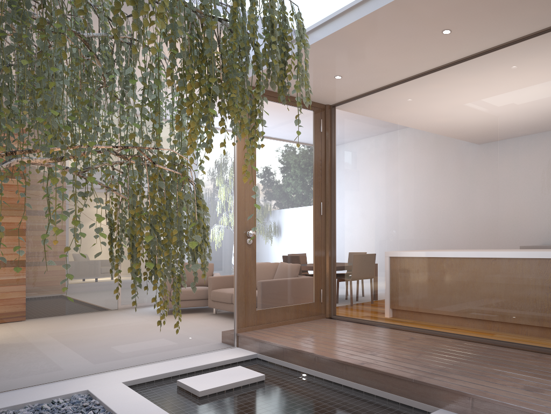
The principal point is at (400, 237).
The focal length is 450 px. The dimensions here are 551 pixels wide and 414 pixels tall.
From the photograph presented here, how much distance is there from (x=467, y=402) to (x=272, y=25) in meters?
2.12

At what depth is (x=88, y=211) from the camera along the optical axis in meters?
3.56

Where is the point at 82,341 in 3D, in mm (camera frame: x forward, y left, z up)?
(3523, 2479, -807)

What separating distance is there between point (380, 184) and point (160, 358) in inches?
101

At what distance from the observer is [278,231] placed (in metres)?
4.80

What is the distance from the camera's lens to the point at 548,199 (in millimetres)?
3437

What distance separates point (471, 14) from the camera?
10.6 ft

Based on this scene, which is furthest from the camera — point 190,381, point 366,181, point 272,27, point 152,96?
point 366,181

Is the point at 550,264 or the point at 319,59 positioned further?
the point at 319,59

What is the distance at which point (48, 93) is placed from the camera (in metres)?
1.13

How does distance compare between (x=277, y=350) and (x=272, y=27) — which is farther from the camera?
(x=277, y=350)

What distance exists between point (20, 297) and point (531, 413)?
357cm

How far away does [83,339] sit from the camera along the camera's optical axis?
11.6 ft

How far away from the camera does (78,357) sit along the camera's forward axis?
3.50m

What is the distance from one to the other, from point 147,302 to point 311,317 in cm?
170

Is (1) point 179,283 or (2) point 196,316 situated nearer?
(1) point 179,283

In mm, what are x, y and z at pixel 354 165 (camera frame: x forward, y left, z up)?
(4978, 543, 795)

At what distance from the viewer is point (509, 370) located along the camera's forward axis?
9.77 feet

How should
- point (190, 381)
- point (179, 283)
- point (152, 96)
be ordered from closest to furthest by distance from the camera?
point (152, 96)
point (179, 283)
point (190, 381)

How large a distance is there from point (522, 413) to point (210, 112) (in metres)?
2.02

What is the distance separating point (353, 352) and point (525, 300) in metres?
1.41

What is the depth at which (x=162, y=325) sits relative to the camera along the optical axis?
3.95 metres

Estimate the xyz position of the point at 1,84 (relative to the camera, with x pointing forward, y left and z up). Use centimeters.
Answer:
(197, 175, 66)
